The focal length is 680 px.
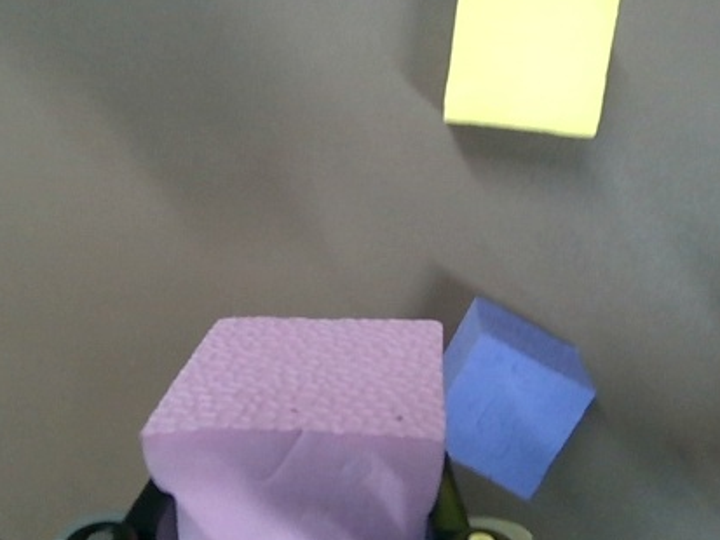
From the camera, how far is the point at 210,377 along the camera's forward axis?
14.6 centimetres

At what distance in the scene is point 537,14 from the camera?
0.265 metres

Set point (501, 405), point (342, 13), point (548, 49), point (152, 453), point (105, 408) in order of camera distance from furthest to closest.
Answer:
1. point (105, 408)
2. point (342, 13)
3. point (501, 405)
4. point (548, 49)
5. point (152, 453)

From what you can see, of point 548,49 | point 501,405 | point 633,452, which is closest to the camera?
point 548,49

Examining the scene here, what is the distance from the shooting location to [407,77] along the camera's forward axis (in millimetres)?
336

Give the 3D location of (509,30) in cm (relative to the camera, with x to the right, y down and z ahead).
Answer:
(6.0, -9.6, 26.8)

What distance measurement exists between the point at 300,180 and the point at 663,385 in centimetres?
21.9

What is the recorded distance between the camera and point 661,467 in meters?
0.368

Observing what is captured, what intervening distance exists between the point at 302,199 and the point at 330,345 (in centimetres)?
20.7

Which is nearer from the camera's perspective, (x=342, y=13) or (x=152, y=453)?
(x=152, y=453)

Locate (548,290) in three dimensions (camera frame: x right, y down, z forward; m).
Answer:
(0.098, 0.010, 0.352)

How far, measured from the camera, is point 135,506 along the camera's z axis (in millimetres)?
130

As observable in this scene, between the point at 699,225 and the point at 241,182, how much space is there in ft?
0.769

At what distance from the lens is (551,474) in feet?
1.238

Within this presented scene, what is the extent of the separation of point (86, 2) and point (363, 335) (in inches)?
11.09

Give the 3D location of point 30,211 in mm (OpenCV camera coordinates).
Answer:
(-189, -34, 383)

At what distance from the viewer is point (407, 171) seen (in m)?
0.347

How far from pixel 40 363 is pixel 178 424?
32.0 centimetres

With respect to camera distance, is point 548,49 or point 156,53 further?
point 156,53

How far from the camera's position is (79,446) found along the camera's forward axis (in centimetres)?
41.7

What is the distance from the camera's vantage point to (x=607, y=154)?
1.087ft

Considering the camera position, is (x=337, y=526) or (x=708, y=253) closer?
(x=337, y=526)

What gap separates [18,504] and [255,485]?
0.382 meters
